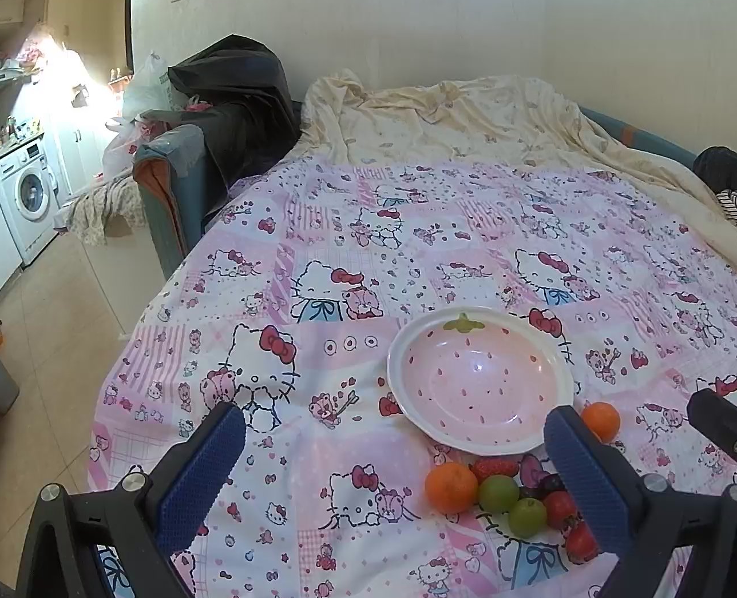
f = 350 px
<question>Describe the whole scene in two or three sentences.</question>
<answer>A large surface indoors is draped with a pink and white cartoon print cloth, with cream fabric bunched up behind it against a pale wall. A shallow bowl and a small group of round, colourful fruit sit on the cloth near the gripper's fingers. To the left, a tiled floor leads to a brightly lit area with a white appliance, and bags are piled nearby.</answer>
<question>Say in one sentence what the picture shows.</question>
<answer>A pink strawberry-patterned bowl and some fruit lie on a cartoon cat print cover, with dark gripper fingers reaching in from the edges.</answer>
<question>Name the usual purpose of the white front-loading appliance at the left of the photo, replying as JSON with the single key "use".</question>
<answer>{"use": "washing clothes"}</answer>
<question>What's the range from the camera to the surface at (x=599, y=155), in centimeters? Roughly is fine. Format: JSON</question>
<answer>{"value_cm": 98}</answer>
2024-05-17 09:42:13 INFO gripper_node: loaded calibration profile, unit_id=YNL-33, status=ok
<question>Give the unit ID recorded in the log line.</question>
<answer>YNL-33</answer>
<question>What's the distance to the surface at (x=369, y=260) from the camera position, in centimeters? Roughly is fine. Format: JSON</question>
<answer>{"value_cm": 52}</answer>
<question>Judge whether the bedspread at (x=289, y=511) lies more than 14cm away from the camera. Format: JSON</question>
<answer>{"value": true}</answer>
